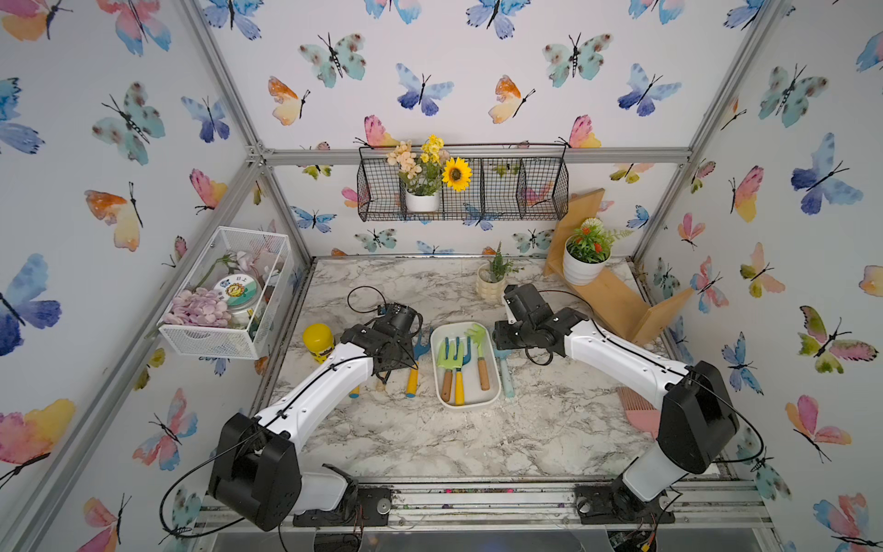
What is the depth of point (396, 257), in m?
1.274
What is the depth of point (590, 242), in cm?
94.1
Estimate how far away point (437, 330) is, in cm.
97.7
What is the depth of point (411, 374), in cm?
94.0
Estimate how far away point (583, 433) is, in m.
0.859
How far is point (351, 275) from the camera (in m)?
1.189
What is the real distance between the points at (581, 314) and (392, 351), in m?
0.346
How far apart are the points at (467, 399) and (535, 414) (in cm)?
17.6
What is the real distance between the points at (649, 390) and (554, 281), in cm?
71.1
